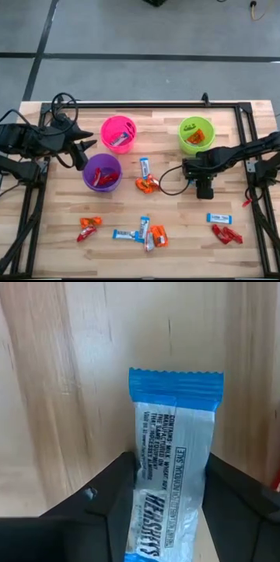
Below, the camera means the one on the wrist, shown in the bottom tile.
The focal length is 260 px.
- What planar nudge makes the fingers point straight at the blue-and-white bar @ x=168, y=510 (mm)? No need to be exact.
- 2 mm to the left and 9 mm down.
